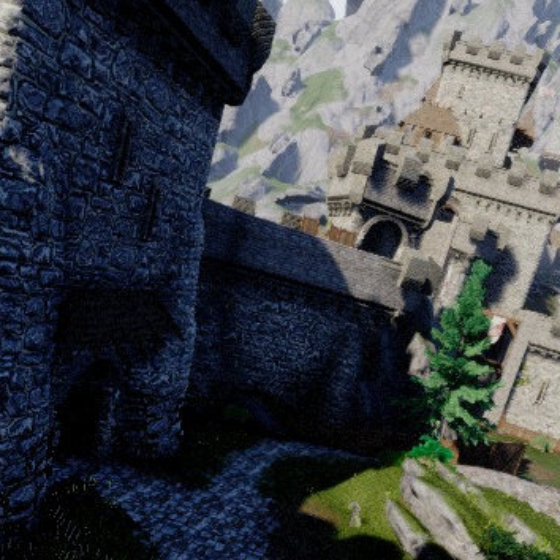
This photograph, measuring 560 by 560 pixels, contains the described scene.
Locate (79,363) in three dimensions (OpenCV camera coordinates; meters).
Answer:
(-6.05, 2.67, 15.82)

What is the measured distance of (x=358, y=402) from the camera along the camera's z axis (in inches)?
1118

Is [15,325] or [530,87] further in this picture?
[530,87]

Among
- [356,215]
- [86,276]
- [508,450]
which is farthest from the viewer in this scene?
[356,215]

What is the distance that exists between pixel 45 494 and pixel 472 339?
2159 cm

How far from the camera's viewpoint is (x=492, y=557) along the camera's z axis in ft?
42.5

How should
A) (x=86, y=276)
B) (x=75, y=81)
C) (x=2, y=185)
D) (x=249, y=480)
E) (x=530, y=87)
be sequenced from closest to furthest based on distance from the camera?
(x=2, y=185)
(x=75, y=81)
(x=86, y=276)
(x=249, y=480)
(x=530, y=87)

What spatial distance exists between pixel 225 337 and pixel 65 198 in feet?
49.5

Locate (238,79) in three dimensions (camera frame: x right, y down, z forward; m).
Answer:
(-1.40, -7.03, 20.27)

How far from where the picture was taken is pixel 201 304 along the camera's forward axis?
26623mm

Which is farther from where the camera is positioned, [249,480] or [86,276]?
[249,480]

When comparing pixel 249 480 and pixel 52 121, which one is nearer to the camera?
pixel 52 121

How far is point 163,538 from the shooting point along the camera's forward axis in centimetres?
1428

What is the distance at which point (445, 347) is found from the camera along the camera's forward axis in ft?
85.9

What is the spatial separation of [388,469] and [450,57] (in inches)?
2172

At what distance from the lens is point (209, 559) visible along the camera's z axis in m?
13.6

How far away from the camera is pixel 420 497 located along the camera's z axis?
56.3ft

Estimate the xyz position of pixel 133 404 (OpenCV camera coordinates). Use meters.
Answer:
(-5.46, 4.80, 19.07)

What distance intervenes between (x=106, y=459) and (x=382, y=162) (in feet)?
77.7

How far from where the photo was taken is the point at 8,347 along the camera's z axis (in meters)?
11.9

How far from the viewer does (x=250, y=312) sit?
28008 mm

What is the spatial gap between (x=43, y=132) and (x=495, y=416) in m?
41.3

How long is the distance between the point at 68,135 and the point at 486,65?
59.4 metres
